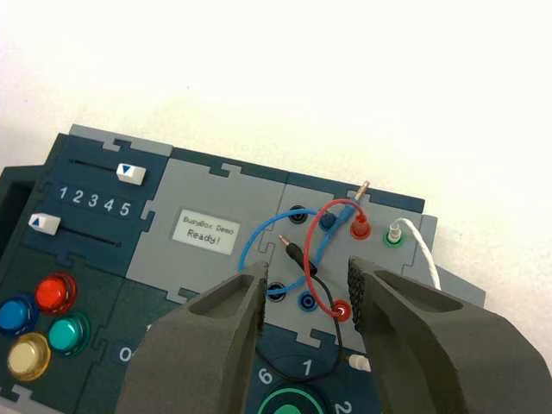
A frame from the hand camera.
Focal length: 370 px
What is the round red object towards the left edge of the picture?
It is a red push button.
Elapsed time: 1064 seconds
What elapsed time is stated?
The stated elapsed time is 1064 seconds.
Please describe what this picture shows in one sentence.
A dark two-fingered gripper is positioned over a grey and dark blue puzzle-like panel fitted with sliders, coloured buttons, sockets and wires, resting on a pale surface.
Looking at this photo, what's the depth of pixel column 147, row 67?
Depth: 43.3 cm.
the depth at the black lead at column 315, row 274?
24.7 cm or so.
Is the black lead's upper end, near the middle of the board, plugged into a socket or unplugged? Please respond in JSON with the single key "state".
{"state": "unplugged"}
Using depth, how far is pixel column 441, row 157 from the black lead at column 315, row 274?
~18.7 cm
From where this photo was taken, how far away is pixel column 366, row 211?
25.4 cm from the camera.
